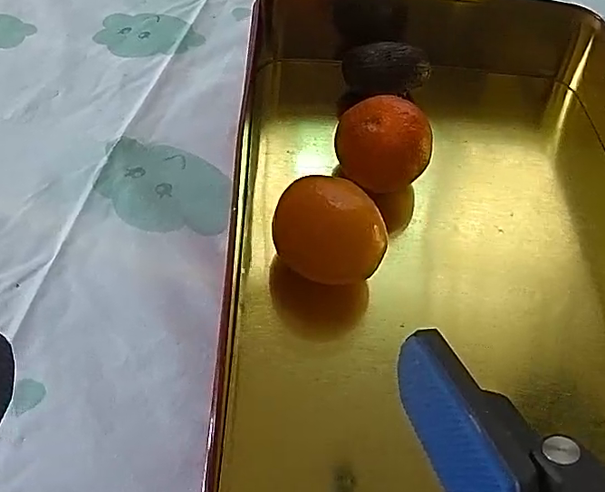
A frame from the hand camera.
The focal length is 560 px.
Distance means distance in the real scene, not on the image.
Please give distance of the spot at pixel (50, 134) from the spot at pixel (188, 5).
12.6 centimeters

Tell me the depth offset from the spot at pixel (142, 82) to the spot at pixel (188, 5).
4.5 centimeters

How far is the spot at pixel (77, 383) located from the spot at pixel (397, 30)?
21.0 centimeters

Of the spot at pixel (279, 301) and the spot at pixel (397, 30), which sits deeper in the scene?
the spot at pixel (397, 30)

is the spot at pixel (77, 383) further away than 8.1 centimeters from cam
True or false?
true

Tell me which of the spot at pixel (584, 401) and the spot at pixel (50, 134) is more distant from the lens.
the spot at pixel (50, 134)

